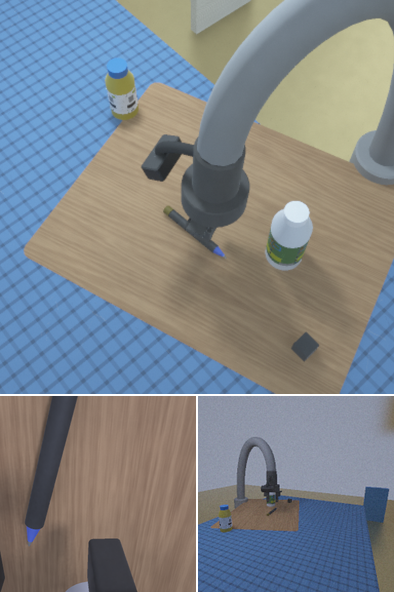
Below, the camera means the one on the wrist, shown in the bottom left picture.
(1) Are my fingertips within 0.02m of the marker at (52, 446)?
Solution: no
